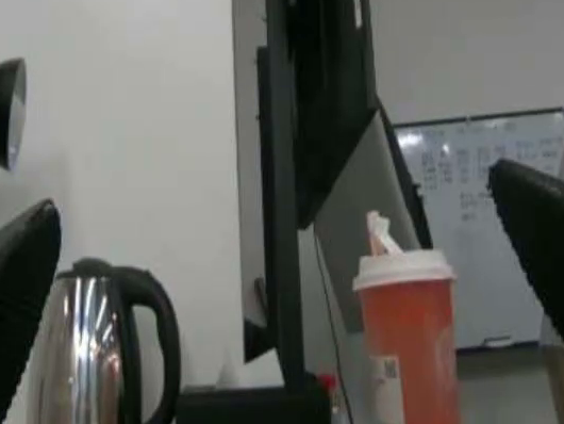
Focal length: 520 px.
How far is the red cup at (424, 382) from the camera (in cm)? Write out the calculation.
Real size ≈ 6.5 cm
Opposite edges: (374, 386), (455, 380)
Size in pixels = sqrt((455 - 374)^2 + (386 - 380)^2) = 81 px
Distance = focal length * real size / size in pixels = 520 * 6.5 / 81 = 41.7 cm
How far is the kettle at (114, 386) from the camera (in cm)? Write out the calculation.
Real size ≈ 19.2 cm
Opposite edges: (31, 380), (177, 392)
Size in pixels = sqrt((177 - 31)^2 + (392 - 380)^2) = 146 px
Distance = focal length * real size / size in pixels = 520 * 19.2 / 146 = 68.4 cm
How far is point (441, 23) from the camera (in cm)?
293.4
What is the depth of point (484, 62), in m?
2.88
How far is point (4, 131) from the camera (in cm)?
67.3
